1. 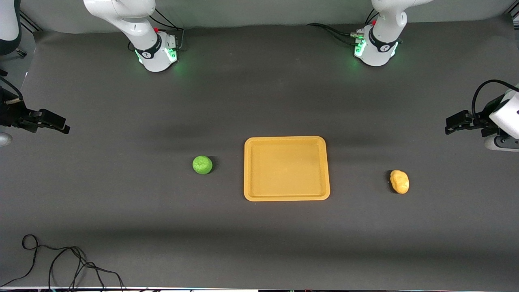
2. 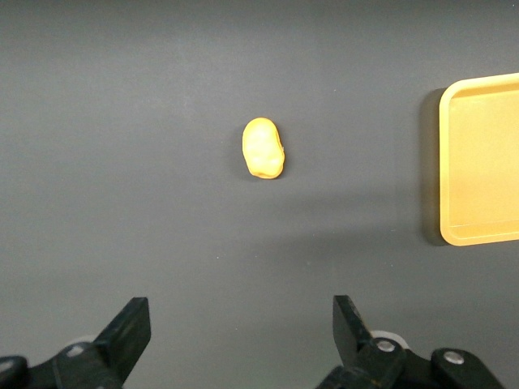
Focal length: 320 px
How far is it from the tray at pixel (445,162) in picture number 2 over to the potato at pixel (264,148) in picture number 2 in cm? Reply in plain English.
My estimate is 28.3 cm.

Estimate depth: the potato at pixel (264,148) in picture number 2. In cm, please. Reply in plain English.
It's 46.3 cm away.

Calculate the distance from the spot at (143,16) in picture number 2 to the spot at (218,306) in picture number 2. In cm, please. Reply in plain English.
The distance is about 49.1 cm.

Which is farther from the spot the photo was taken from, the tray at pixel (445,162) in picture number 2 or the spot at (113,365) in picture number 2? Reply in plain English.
The tray at pixel (445,162) in picture number 2 is the farther one.

